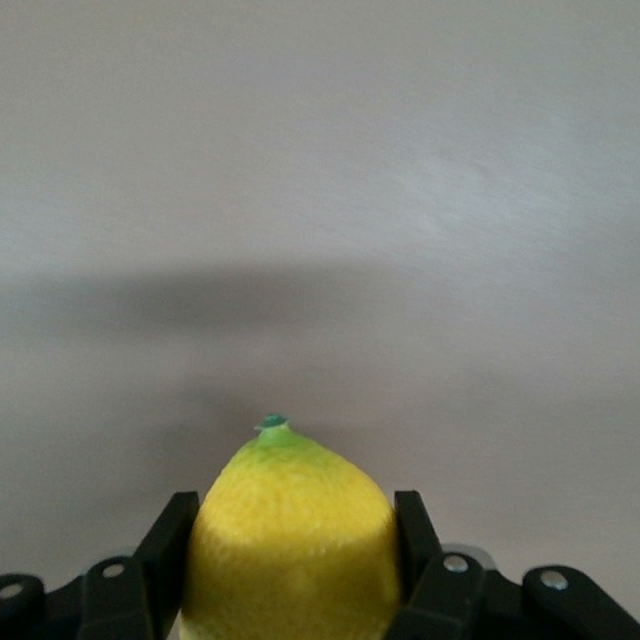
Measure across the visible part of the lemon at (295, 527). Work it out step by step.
True span ≈ 5.2 cm
Edges: (194, 527), (395, 527)
Span in pixels = 395 − 194 = 201 px
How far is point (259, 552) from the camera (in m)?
0.121
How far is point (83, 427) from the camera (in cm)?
25.4
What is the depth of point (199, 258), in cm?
24.0
